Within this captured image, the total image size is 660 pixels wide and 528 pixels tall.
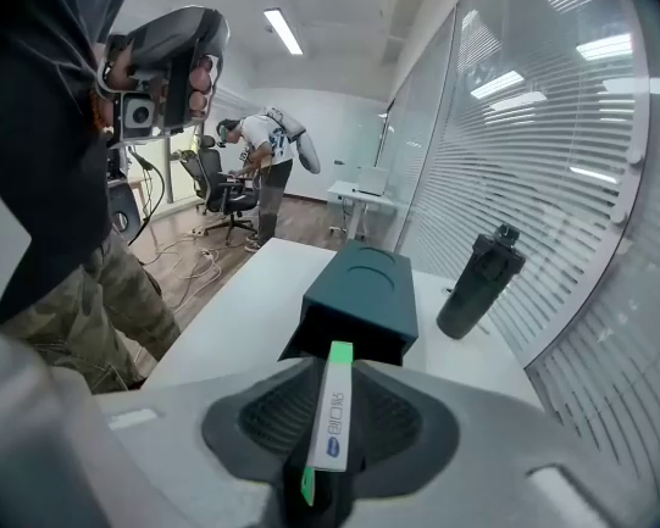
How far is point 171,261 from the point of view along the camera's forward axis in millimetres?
1517

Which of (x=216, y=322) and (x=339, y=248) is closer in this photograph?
(x=216, y=322)

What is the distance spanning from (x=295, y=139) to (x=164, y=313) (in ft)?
5.67

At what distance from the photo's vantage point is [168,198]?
2.69 meters

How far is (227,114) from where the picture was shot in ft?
9.79

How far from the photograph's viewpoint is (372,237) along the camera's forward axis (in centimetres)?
229.5

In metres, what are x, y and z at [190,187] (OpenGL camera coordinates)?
(-2.808, 1.581, -3.078)

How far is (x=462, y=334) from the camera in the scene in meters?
0.28

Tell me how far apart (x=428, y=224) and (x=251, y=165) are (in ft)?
5.17

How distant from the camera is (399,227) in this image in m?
1.33

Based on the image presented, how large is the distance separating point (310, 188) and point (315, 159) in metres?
2.48

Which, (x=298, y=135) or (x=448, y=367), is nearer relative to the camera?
(x=448, y=367)

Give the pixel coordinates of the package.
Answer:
(334, 421)

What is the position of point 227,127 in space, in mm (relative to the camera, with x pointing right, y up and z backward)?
(-871, 1179, -1259)

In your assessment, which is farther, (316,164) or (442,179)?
(316,164)

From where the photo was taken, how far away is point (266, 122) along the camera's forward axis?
4.200ft

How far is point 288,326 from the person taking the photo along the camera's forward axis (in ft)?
0.84
